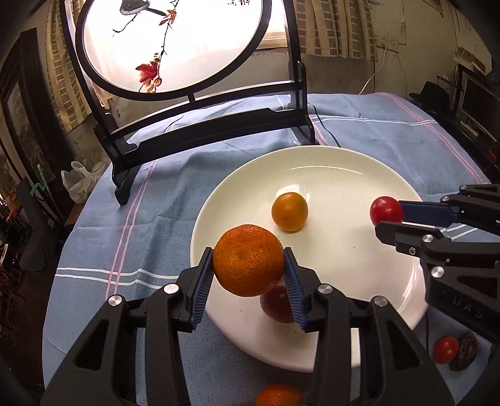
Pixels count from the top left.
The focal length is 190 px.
Prompt: If the left and right halves of the photo were swapped, would the part of the white plate at pixel (339, 182) end up in the right half?
Response: no

Prompt: After rotating the frame by 180°, which direction from the red cherry tomato at pixel (384, 209), left or right, would you look to find the dark fruit at pixel (275, 303)?
Response: right

Prompt: Suppose the red cherry tomato at pixel (384, 209) stays put and the large orange mandarin at pixel (249, 259) gets nudged away from it. Seen from the camera, does the large orange mandarin at pixel (249, 259) slide right or left?
Response: left

